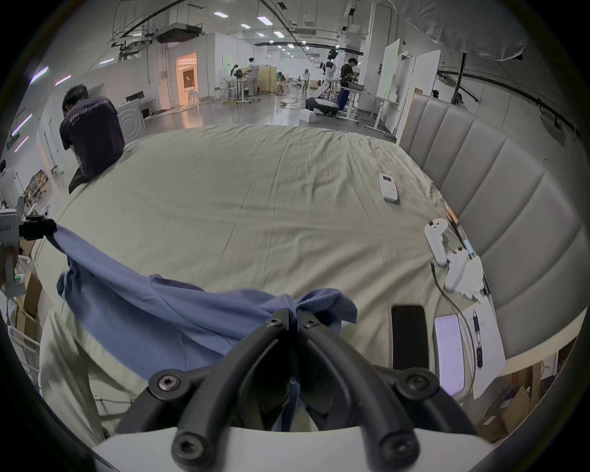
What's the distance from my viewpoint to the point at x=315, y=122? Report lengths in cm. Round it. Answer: 266 cm
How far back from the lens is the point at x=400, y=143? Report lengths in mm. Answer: 791 mm
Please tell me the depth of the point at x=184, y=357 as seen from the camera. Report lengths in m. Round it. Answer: 0.16 m
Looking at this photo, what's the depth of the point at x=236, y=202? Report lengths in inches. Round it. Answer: 15 in
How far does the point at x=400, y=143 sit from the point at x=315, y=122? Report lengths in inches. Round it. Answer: 94 in
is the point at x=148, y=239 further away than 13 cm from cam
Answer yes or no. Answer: yes
